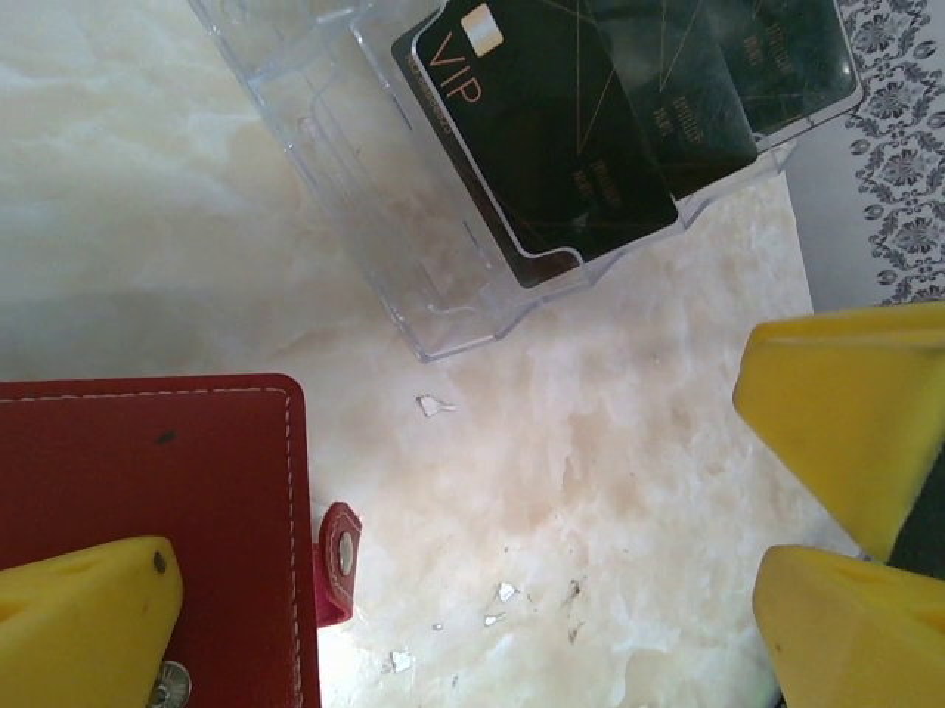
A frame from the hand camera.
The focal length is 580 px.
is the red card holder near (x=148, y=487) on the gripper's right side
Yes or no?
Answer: No
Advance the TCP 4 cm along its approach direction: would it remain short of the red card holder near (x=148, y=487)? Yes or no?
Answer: No
